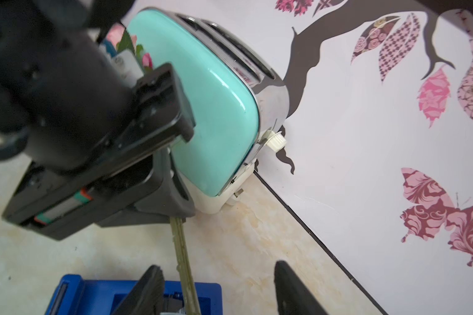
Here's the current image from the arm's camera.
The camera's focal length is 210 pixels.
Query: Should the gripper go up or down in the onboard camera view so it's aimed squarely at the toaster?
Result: up
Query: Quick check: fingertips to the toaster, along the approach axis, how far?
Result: around 18.6cm
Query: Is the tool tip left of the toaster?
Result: yes
